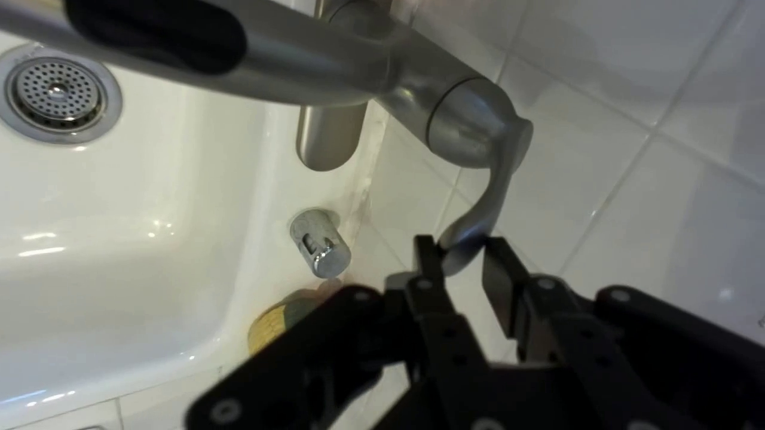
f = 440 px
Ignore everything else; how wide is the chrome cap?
approximately 4.2 cm

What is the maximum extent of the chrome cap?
approximately 7.6 cm

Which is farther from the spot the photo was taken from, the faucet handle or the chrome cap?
the chrome cap

